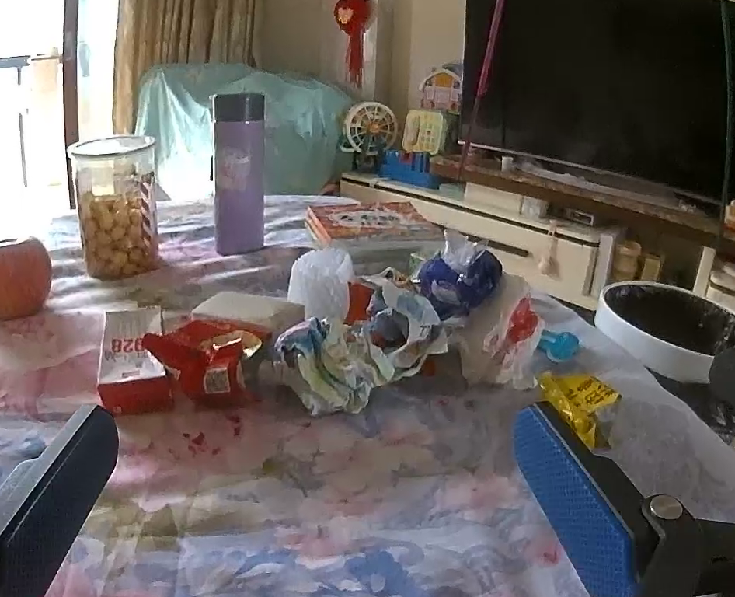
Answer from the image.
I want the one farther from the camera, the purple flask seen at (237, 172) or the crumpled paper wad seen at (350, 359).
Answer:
the purple flask
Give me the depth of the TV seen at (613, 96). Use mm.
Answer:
1380 mm
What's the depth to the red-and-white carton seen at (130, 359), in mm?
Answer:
300 mm
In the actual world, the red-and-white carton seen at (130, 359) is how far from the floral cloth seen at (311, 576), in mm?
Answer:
191 mm
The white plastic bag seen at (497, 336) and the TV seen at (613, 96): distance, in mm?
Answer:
1460 mm
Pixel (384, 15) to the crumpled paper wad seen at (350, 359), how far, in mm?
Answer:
2151 mm
